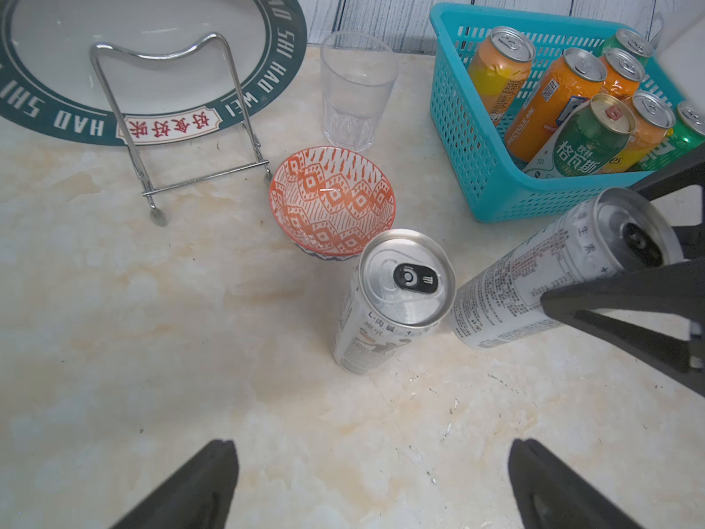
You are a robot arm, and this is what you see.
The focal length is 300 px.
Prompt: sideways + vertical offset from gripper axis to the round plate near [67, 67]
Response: It's 18.3 centimetres to the left and 11.5 centimetres up.

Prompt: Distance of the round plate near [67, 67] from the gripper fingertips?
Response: 26.7 centimetres away.

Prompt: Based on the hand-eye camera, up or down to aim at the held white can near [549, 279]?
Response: The gripper should go up.

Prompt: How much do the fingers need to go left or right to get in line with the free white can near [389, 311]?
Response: Close to 1.2 centimetres to the right.

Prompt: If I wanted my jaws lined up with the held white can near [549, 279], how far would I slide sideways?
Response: About 9.9 centimetres to the right.

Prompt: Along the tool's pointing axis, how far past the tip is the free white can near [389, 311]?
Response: Something like 6.2 centimetres.

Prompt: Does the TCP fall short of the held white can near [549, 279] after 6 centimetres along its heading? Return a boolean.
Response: True

